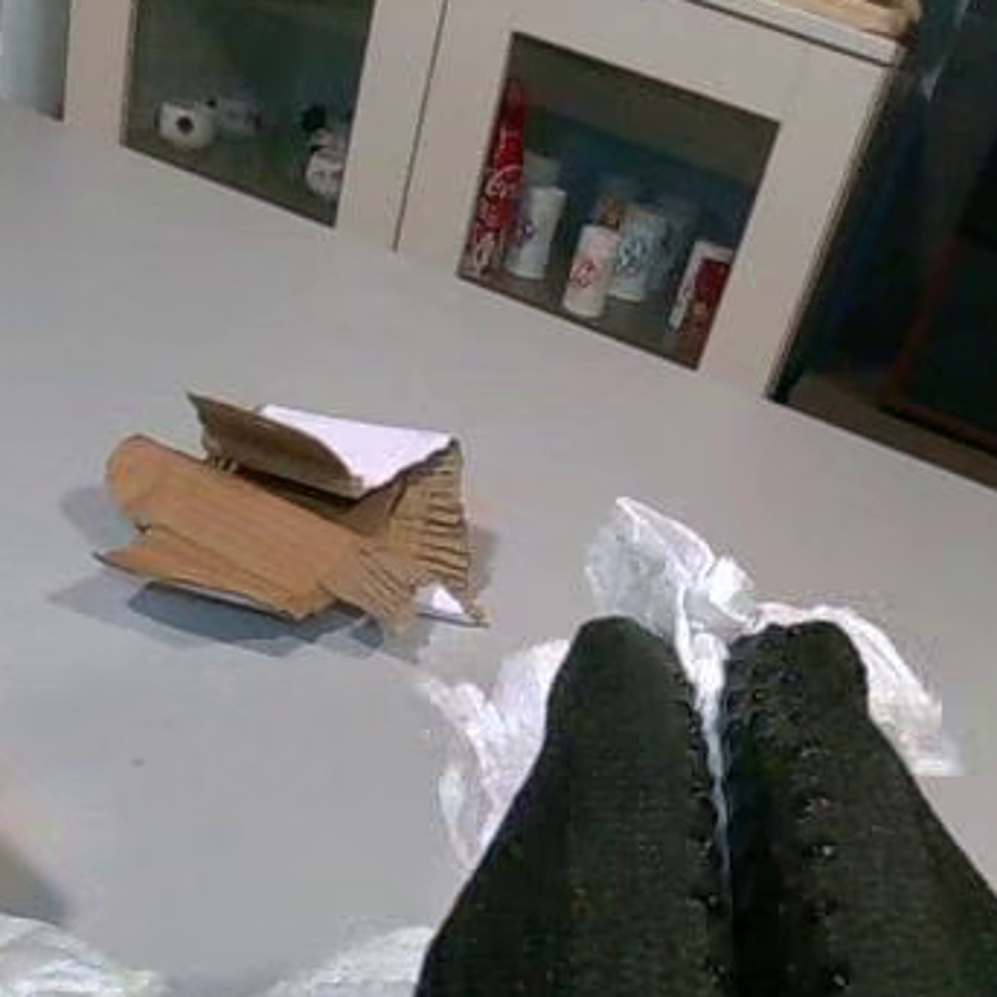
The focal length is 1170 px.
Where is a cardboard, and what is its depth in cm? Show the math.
Location: (309, 515)
Endpoints: (110, 488), (467, 539)
Size in the image = √((467 - 110)² + (539 - 488)²) = 361 px
Real size ≈ 10.1 cm
Distance = focal length × real size / size in the image = 1170 × 10.1 / 361 = 32.7 cm
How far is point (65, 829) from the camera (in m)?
0.232
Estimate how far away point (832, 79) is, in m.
0.899
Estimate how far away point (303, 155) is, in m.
1.186
